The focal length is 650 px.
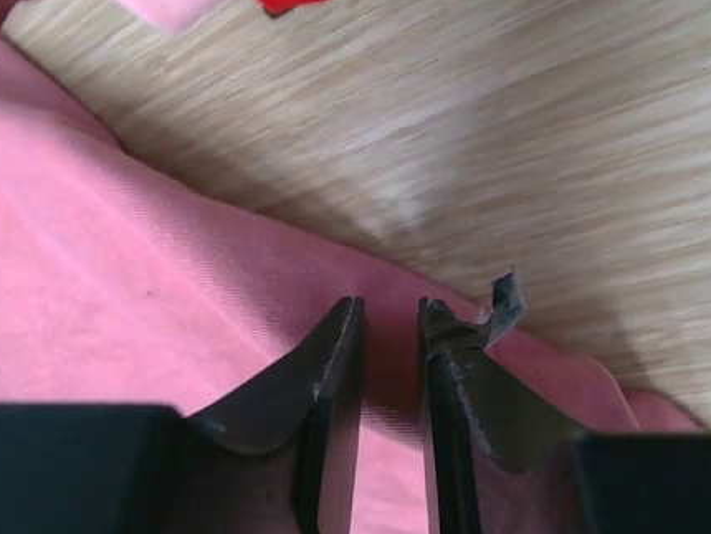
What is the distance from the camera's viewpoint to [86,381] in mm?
254

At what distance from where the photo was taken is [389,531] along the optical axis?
21.0 centimetres

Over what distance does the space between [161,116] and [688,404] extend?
0.501ft

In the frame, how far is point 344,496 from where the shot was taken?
10.8 centimetres

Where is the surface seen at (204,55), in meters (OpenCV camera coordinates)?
(-0.038, -0.053, 0.162)

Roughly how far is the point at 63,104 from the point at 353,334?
12.1 centimetres

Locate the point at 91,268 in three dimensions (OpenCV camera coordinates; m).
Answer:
(-0.083, 0.000, 0.210)

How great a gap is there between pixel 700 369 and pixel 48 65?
7.49 inches

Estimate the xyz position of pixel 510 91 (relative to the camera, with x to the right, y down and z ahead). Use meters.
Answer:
(0.032, -0.037, 0.132)

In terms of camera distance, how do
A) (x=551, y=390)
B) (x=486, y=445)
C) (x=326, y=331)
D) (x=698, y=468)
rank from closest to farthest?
(x=698, y=468) < (x=486, y=445) < (x=326, y=331) < (x=551, y=390)

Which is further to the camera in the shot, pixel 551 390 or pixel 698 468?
pixel 551 390

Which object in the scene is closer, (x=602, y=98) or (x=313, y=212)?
(x=602, y=98)

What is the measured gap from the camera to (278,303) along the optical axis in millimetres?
161

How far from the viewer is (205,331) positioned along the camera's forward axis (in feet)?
0.65

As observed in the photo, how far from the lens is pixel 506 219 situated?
0.478ft

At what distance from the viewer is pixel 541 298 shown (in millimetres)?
151

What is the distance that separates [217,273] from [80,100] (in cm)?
7.2

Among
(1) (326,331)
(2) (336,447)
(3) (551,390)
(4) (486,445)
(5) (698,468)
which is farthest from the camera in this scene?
(3) (551,390)

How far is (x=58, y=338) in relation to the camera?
24.6cm

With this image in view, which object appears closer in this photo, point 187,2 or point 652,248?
point 187,2

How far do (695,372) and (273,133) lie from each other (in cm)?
11.5

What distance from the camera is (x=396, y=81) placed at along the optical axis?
14.2 centimetres

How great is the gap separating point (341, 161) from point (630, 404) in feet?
0.30
